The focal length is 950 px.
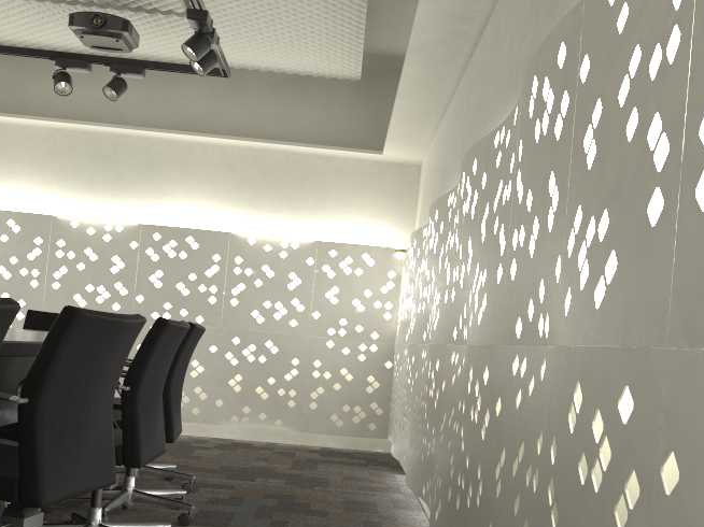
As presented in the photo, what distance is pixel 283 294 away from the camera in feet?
21.3

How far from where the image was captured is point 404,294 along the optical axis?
6.16 m

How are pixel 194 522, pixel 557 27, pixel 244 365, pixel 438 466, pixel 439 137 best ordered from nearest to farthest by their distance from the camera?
pixel 557 27
pixel 438 466
pixel 194 522
pixel 439 137
pixel 244 365

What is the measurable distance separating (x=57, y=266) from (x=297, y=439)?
1996 mm

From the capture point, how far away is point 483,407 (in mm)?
2433

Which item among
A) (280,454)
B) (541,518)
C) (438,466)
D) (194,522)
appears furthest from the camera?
(280,454)

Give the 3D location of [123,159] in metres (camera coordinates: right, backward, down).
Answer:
(-1.58, -6.70, -0.71)

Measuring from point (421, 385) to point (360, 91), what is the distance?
2954 mm

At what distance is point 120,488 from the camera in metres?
3.62

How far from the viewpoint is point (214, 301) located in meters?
6.63

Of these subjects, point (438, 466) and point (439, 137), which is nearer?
point (438, 466)

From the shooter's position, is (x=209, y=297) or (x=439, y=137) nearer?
(x=439, y=137)

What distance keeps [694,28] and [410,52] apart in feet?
10.3

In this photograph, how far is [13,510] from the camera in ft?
7.42

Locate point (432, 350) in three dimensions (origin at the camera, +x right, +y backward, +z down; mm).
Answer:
(319, -3774, 345)

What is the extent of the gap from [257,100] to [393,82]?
96cm

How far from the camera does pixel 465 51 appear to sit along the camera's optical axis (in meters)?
4.13

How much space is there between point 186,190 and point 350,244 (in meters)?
1.20

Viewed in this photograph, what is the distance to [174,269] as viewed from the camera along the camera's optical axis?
650cm

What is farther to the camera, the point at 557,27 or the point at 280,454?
the point at 280,454

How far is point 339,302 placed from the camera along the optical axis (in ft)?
21.3

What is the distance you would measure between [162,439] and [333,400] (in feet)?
11.1

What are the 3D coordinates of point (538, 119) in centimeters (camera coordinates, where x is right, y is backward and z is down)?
(40, -206, -31)
